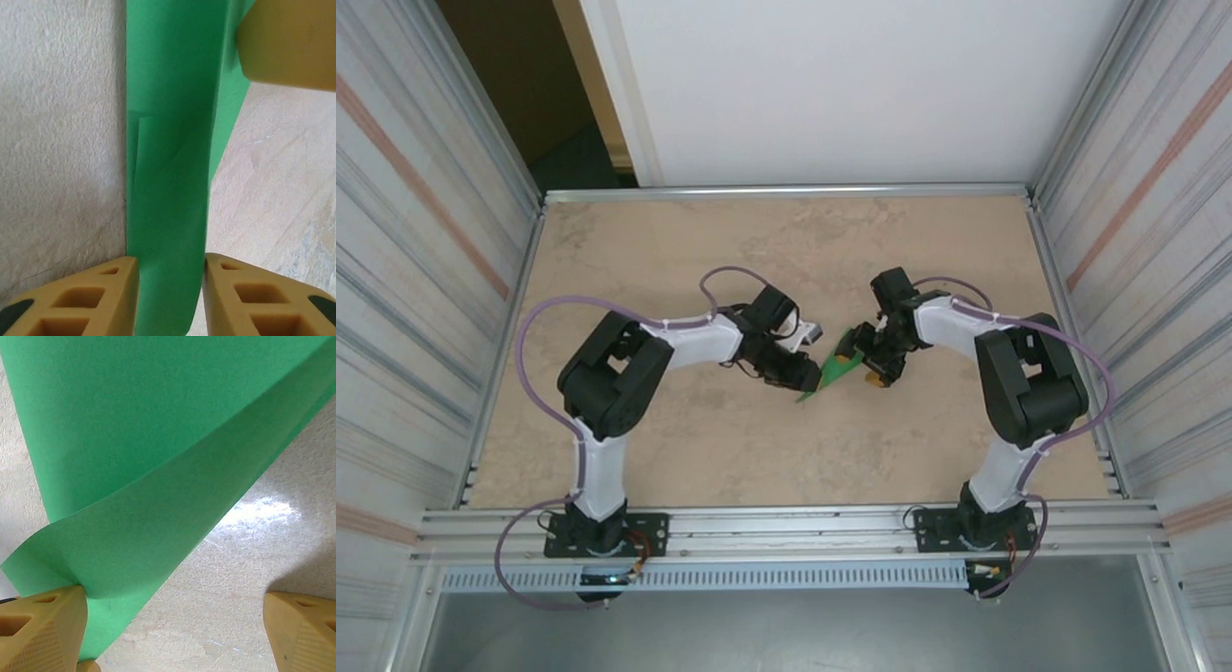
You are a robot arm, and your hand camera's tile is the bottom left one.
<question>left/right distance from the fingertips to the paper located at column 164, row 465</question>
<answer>0.4 centimetres left</answer>
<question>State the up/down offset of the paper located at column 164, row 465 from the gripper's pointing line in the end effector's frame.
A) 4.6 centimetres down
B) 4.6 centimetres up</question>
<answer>B</answer>
